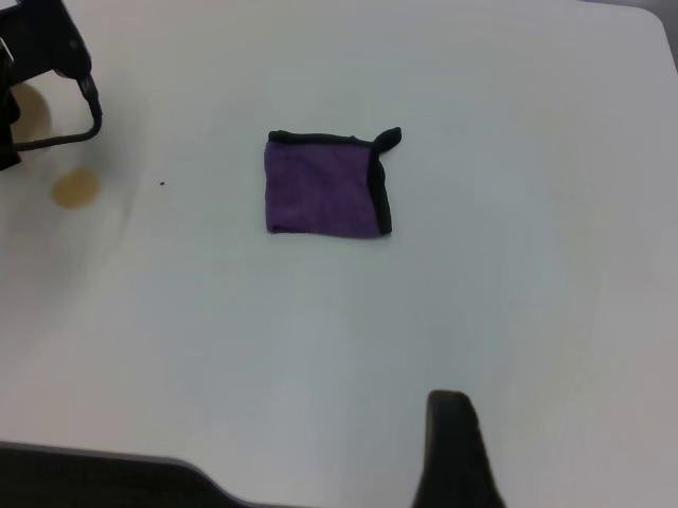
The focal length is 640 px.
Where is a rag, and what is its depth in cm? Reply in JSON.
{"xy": [323, 191], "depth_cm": 58.7}
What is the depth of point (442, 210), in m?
0.59
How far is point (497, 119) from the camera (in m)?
0.66
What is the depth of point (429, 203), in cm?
59.5
